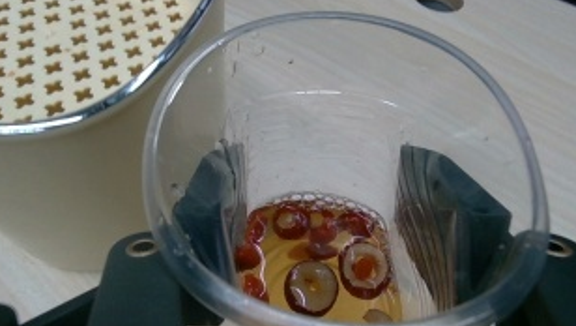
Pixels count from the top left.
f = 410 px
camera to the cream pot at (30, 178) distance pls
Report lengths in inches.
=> About 5.2 in
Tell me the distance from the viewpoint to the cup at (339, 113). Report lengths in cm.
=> About 13.0 cm
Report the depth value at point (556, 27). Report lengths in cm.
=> About 37.7 cm
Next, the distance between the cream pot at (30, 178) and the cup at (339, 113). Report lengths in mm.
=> About 103 mm
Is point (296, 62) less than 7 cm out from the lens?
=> No
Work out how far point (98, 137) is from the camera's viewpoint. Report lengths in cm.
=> About 12.5 cm
